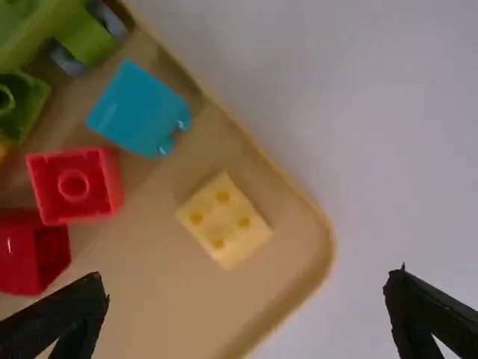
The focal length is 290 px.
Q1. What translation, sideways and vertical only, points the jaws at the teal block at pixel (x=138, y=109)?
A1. Jog 4.6 centimeters to the left and 4.6 centimeters up.

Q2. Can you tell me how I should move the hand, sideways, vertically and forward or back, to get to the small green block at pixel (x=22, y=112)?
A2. Move the gripper 10.4 centimeters to the left, 4.3 centimeters up and 6.4 centimeters forward.

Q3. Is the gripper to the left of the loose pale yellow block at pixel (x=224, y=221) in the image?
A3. no

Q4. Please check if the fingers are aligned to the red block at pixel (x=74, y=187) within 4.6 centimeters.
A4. no

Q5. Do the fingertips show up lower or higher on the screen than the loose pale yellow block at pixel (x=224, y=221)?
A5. In the shot, the fingertips appear lower than the loose pale yellow block at pixel (x=224, y=221).

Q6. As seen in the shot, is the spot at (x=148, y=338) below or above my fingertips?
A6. In the shot, the spot at (x=148, y=338) is below the fingertips.

